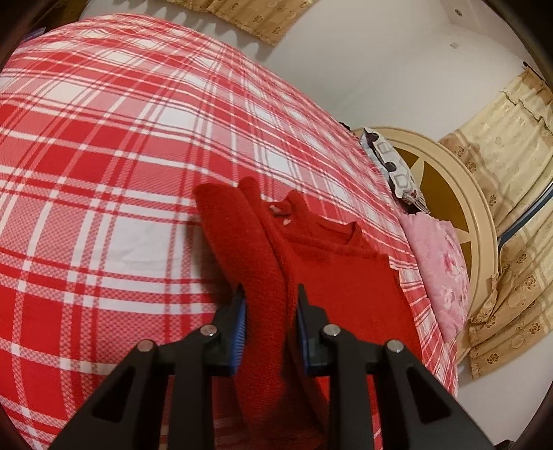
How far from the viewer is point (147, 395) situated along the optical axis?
0.140 ft

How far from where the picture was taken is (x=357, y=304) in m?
0.235

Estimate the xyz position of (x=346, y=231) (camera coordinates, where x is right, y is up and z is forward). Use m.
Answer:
(0.122, 0.007, 0.322)

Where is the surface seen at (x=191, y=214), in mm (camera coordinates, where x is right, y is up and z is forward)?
(-64, 18, 165)

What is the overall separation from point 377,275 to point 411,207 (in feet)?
3.189

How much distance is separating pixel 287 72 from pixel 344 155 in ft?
4.767

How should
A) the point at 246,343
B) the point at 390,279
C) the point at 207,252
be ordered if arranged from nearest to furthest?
the point at 246,343 < the point at 207,252 < the point at 390,279

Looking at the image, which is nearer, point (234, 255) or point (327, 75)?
point (234, 255)

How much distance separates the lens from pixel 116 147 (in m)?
0.141

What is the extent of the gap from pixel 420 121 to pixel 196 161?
5.679ft

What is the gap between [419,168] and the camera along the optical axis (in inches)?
43.86

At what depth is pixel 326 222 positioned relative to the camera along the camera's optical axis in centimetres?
29.5

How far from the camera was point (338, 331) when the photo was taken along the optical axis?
7.5 centimetres

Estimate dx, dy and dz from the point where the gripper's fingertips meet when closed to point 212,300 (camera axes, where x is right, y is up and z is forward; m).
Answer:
(-0.041, -0.011, 0.011)

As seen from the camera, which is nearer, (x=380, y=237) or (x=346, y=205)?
(x=346, y=205)

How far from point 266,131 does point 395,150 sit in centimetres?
107.6

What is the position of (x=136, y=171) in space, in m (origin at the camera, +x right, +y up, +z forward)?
(-0.113, 0.055, 0.146)

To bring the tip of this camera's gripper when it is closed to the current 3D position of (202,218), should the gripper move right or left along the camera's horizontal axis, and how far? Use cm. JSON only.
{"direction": "left", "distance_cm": 4.4}

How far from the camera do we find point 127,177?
0.455 ft

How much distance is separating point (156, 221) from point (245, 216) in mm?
73

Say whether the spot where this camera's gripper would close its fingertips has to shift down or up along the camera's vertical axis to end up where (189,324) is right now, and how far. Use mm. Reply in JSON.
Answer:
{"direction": "down", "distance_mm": 23}

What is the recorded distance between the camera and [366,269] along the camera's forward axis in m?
0.290

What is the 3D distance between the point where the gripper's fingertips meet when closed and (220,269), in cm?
4.7

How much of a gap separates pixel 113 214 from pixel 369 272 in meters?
0.320

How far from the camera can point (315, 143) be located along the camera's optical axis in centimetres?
49.6

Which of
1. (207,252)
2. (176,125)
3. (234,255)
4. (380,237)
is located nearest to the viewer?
(234,255)

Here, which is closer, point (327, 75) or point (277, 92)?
point (277, 92)
